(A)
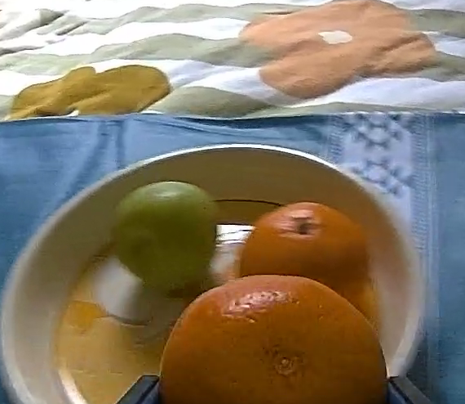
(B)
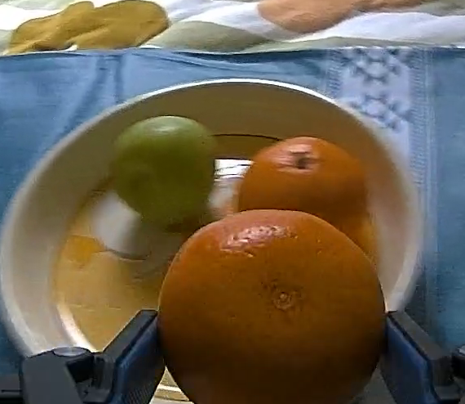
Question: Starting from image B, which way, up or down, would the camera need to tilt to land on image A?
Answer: up

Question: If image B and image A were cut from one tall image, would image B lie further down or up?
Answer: down

